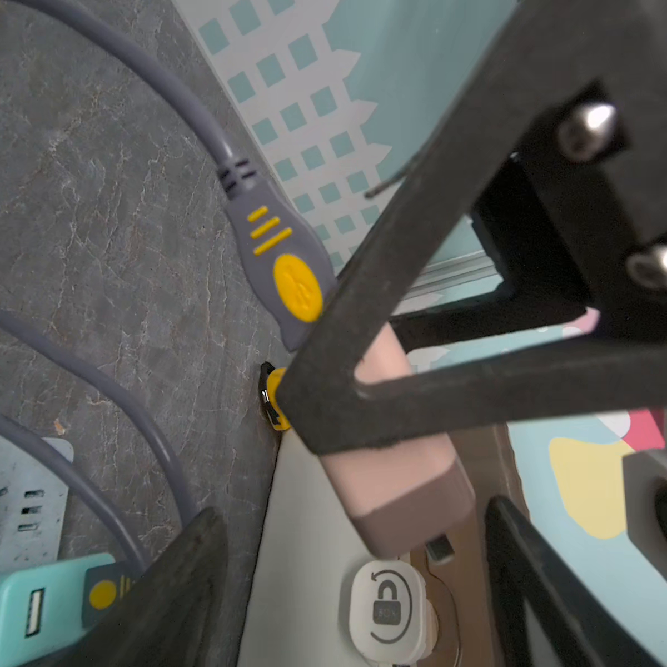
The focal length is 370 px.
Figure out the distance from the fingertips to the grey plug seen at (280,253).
My estimate: 6.8 cm.
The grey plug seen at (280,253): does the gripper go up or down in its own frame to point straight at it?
The gripper should go up.
